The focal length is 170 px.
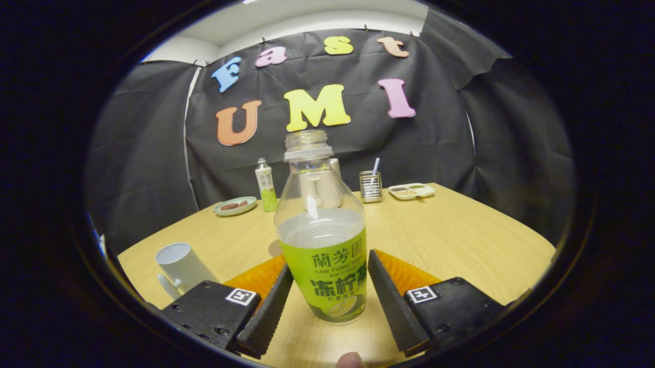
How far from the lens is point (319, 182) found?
106mm

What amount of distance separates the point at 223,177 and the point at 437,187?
112.4 cm

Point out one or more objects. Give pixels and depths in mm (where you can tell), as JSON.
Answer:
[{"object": "coaster", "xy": [274, 249], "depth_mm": 315}, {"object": "clear bottle", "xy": [322, 240]}, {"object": "wooden table", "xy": [450, 240], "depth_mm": 244}, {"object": "green plate", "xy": [235, 205]}, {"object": "metal holder", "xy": [370, 185], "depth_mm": 569}, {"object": "white tray", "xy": [412, 190], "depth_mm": 552}]

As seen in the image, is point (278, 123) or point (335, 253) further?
point (278, 123)

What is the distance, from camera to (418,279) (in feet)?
0.270

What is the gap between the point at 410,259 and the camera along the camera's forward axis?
23.0cm

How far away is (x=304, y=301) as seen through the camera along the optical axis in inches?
6.40

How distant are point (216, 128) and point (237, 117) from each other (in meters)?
0.166

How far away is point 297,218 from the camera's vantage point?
0.326ft

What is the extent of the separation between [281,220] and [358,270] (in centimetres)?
7.0

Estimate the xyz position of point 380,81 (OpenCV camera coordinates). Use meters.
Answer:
(0.266, -0.673, 0.693)

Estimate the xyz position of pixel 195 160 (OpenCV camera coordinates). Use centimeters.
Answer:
(-92.0, -20.9, 80.0)

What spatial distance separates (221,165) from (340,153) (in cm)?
70.6

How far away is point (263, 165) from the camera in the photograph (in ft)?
1.824

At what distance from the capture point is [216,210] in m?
0.559

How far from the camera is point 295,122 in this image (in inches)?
31.16

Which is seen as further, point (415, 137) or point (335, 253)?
point (415, 137)

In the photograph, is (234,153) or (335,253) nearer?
(335,253)
